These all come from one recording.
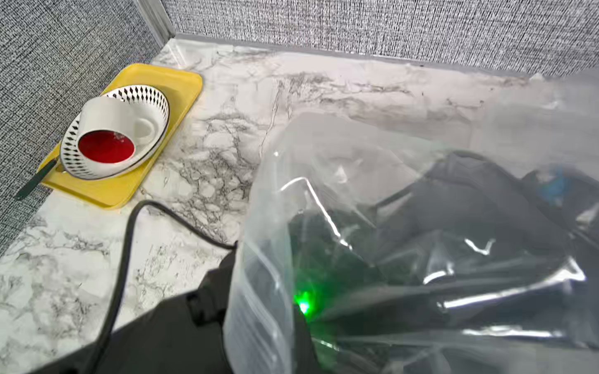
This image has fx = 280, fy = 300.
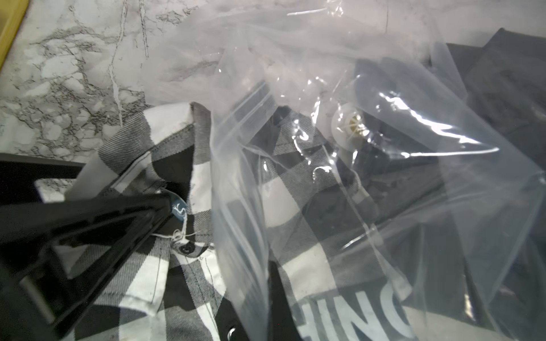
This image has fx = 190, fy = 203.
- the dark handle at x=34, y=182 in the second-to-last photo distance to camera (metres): 0.485
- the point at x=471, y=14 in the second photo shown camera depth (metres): 0.242
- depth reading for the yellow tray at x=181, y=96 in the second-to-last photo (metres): 0.573
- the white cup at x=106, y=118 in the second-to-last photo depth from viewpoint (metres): 0.449
